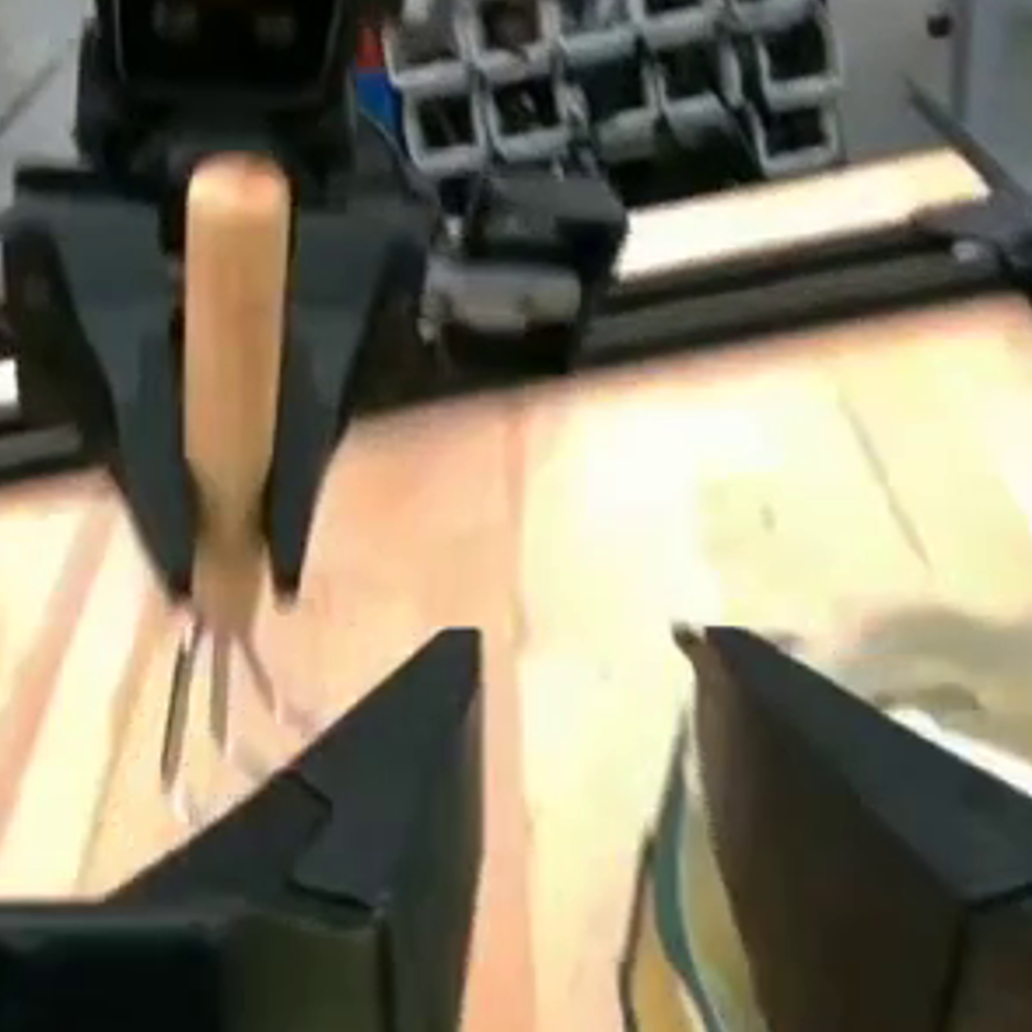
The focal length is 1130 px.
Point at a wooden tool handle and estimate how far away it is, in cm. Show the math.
Position in the image: (239, 190)
Edges: (183, 393), (278, 393)
Span in the image = 278 - 183 = 95 px
Physical span ≈ 1.6 cm
Depth = focal length * physical span / span in the image = 1130 * 1.6 / 95 = 19.0 cm
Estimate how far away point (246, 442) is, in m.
0.201
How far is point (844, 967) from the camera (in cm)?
7.0
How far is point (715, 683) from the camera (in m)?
0.095
